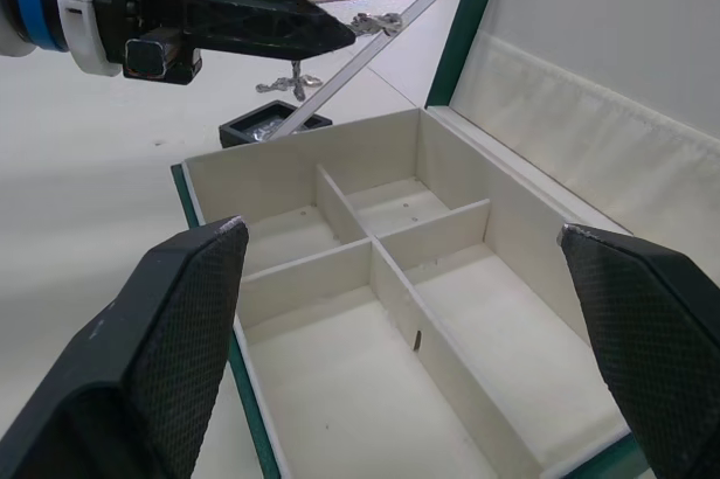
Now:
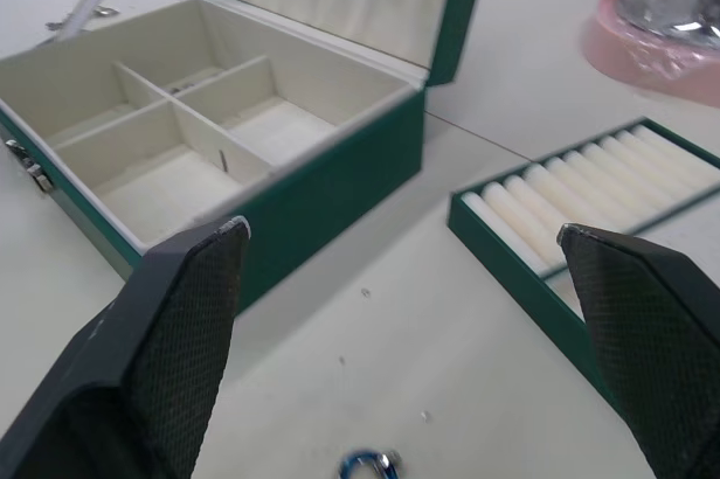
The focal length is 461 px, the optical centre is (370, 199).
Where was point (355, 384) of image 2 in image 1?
out of view
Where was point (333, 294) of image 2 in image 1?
out of view
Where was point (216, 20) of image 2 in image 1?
[435, 137]
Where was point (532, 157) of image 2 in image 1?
out of view
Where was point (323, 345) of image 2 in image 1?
out of view
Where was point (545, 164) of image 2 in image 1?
out of view
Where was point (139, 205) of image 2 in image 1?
[304, 369]
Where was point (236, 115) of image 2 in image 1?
[433, 261]
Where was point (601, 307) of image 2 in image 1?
on the gripper
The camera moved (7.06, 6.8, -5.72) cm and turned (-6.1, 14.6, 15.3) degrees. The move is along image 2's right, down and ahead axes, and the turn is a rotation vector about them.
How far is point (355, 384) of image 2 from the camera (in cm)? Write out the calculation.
Same point in image 1: out of view, so can't triangulate
Estimated depth ≈ 19.0 cm
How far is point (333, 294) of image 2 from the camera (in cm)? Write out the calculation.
Same point in image 1: out of view, so can't triangulate
Estimated depth ≈ 22.5 cm
